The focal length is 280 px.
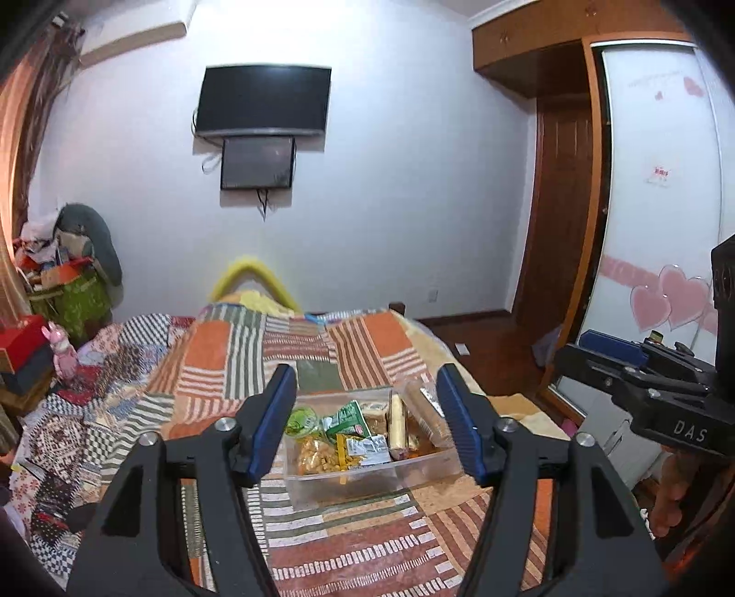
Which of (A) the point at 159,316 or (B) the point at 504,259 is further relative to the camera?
(B) the point at 504,259

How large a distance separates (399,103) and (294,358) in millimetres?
1623

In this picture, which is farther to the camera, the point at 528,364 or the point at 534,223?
the point at 534,223

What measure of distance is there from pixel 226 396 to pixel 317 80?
62.10 inches

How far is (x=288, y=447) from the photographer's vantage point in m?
0.311

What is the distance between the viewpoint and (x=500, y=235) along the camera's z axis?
2090 millimetres

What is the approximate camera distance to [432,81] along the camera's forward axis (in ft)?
4.786

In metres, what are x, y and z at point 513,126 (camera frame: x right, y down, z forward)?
(1.189, -1.385, 1.773)

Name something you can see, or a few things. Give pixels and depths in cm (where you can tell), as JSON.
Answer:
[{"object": "mounted TV", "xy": [264, 101], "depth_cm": 117.2}, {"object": "wrapped biscuit roll", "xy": [425, 411], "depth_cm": 34.3}, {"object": "green packet", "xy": [349, 418], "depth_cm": 34.8}, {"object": "patchwork bedspread", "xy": [359, 542]}, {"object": "long gold bar", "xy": [398, 420], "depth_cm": 36.1}, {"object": "clear plastic box", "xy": [349, 478]}]

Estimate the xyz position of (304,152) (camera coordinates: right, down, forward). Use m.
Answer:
(-0.360, -0.812, 1.418)

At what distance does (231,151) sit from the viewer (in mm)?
1217

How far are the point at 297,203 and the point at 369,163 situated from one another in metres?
0.492

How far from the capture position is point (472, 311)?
229.0 cm

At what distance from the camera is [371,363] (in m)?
0.749

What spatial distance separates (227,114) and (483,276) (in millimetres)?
2139

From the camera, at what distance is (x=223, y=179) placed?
4.128 feet

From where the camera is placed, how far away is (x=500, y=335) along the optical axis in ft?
6.822

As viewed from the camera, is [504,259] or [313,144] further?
[504,259]
